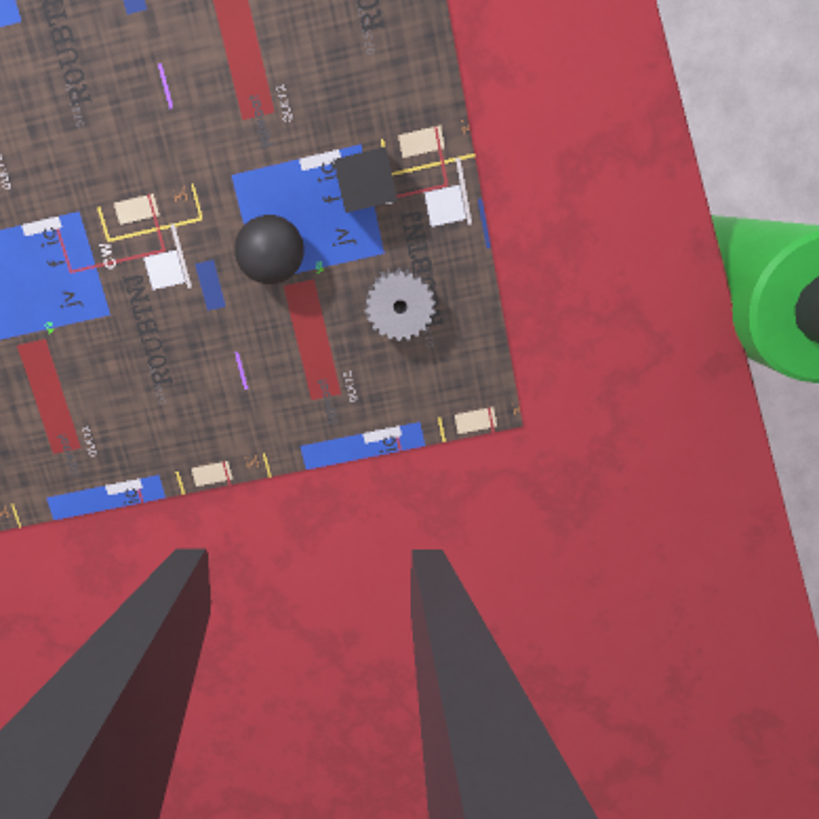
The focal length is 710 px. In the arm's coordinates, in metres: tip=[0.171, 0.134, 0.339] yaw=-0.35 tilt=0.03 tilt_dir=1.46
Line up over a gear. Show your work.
Gear: at (401, 314)
Going straight down, the gripper lands at: (347, 308)
Offset right in the picture ≈ 0.032 m
Offset up in the picture ≈ 0.001 m
Picture right, in the arm's axes = (cos(yaw), sin(yaw)) = (cos(-0.35), sin(-0.35)) = (0.939, -0.343)
Picture up, in the arm's axes = (-sin(yaw), cos(yaw)) = (0.343, 0.939)
Move = offset right × picture right + offset up × picture up = 0.032 × (0.939, -0.343) + 0.001 × (0.343, 0.939) = (0.030, -0.010) m
Goal = tip + move = (0.171, 0.134) + (0.030, -0.010) = (0.201, 0.124) m
Length of the move = √(0.030² + (-0.010)²) = 0.032 m
Lined up before the move (within 0.02 m)? 0.032 ≥ 0.02, so no
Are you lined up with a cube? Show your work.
Cube: at (365, 180)
Going straight down, the gripper lands at: (347, 308)
Offset right in the picture ≈ 0.011 m
Offset up in the picture ≈ 0.077 m
Picture right, in the arm's axes = (cos(yaw), sin(yaw)) = (cos(-0.35), sin(-0.35)) = (0.939, -0.343)
Picture up, in the arm's axes = (-sin(yaw), cos(yaw)) = (0.343, 0.939)
Move = offset right × picture right + offset up × picture up = 0.011 × (0.939, -0.343) + 0.077 × (0.343, 0.939) = (0.037, 0.069) m
Goal = tip + move = (0.171, 0.134) + (0.037, 0.069) = (0.208, 0.203) m
Length of the move = √(0.037² + 0.069²) = 0.078 m
Lined up (within 0.02 m)? 0.078 ≥ 0.02, so no
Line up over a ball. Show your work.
Ball: at (268, 249)
Going straight down, the gripper lands at: (347, 308)
Offset right in the picture ≈ -0.041 m
Offset up in the picture ≈ 0.040 m
Picture right, in the arm's axes = (cos(yaw), sin(yaw)) = (cos(-0.35), sin(-0.35)) = (0.939, -0.343)
Picture up, in the arm's axes = (-sin(yaw), cos(yaw)) = (0.343, 0.939)
Move = offset right × picture right + offset up × picture up = -0.041 × (0.939, -0.343) + 0.040 × (0.343, 0.939) = (-0.025, 0.052) m
Goal = tip + move = (0.171, 0.134) + (-0.025, 0.052) = (0.146, 0.186) m
Length of the move = √((-0.025)² + 0.052²) = 0.058 m
Lined up before the move (within 0.02 m)? 0.058 ≥ 0.02, so no
